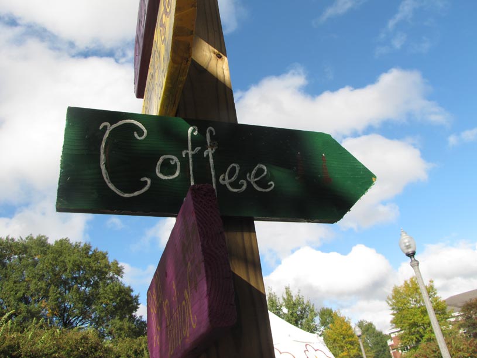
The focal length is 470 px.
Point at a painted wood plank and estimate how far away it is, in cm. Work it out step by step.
Location: (204, 156)
Edges: (61, 159), (373, 180)
Apparent size = √((373 - 61)² + (180 - 159)²) = 313 px
Actual size ≈ 54.0 cm
Depth = focal length × actual size / apparent size = 470 × 54.0 / 313 = 81.1 cm
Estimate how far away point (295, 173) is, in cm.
81.8
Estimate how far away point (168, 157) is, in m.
0.801
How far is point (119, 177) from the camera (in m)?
0.793
